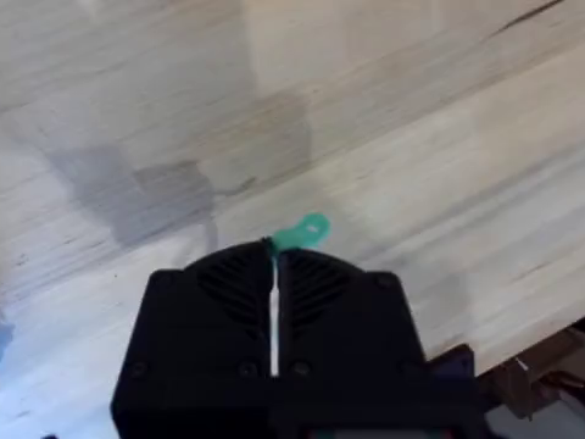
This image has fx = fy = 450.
depth to pixel column 305, row 29 (inches):
8.5
depth reading for pixel column 527, row 276 (inches):
16.1
pixel column 527, row 276 / pixel column 305, row 29 distance (inches):
12.3
pixel column 102, row 228 observed depth (inches):
8.9
